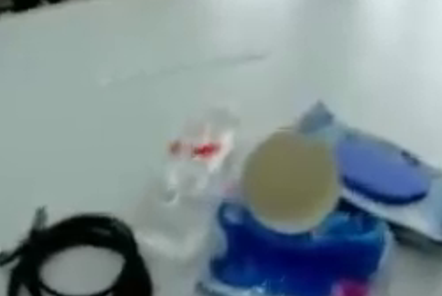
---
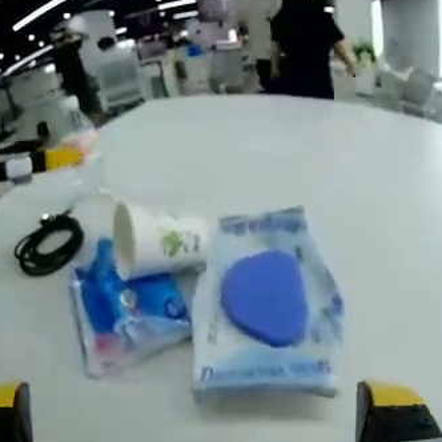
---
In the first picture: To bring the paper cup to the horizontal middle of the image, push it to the left.
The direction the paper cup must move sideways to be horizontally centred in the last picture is right.
